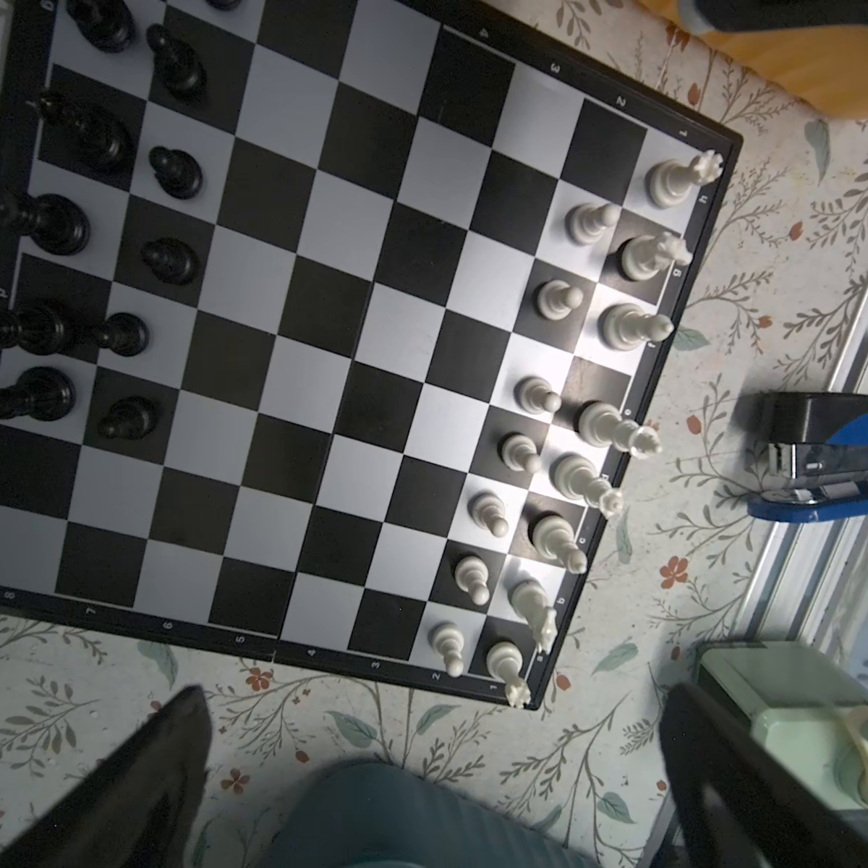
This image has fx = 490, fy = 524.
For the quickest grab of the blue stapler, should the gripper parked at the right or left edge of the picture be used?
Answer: right
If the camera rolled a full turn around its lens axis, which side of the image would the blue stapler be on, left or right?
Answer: right
